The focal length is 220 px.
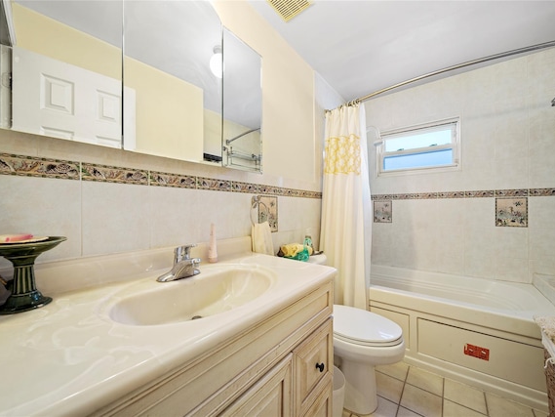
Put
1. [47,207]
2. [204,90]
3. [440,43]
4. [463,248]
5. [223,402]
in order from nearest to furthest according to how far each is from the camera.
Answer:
1. [223,402]
2. [47,207]
3. [204,90]
4. [440,43]
5. [463,248]

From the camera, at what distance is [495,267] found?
5.73ft

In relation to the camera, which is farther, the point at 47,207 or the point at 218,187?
the point at 218,187

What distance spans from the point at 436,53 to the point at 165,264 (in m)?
2.32

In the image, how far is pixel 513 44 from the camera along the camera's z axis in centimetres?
151

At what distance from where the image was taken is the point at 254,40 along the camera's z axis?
1.34 metres

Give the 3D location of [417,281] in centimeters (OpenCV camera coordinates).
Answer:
(138, 72, 205)

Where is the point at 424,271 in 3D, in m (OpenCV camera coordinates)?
(1.46, 0.61, 2.05)

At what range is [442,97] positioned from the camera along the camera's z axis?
199 centimetres

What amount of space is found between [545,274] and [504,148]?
104 cm

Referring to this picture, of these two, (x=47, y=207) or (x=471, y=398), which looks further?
(x=471, y=398)

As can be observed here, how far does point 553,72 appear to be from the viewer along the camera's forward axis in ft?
5.15

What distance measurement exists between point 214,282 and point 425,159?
231 cm

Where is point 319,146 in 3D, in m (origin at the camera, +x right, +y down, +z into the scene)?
(0.39, -0.56, 1.97)

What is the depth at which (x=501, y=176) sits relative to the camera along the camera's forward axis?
1737mm

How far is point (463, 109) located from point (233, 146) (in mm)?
2149

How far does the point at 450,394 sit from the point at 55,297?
6.42 ft

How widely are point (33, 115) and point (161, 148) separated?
335mm

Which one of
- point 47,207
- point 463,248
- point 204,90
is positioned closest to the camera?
point 47,207

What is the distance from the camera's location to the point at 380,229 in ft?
7.66

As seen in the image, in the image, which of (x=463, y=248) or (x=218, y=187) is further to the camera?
(x=463, y=248)

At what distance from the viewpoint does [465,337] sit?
1.30 metres

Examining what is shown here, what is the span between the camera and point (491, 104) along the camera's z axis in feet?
5.83
